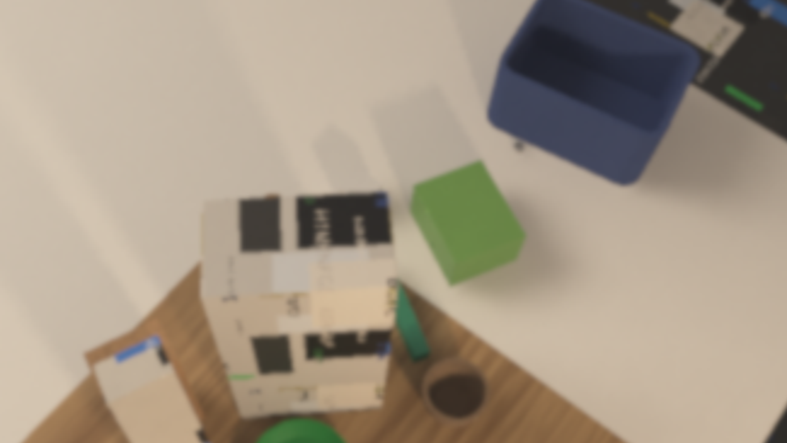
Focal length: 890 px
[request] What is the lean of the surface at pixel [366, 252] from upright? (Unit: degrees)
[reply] 90°.
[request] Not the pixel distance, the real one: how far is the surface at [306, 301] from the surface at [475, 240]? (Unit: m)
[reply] 0.267m.
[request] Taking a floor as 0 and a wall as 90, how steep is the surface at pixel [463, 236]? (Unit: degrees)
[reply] 0°.
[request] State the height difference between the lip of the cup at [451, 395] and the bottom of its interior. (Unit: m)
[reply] 0.037m.
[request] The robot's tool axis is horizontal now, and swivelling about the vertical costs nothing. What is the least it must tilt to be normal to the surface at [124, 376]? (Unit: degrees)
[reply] 70°.
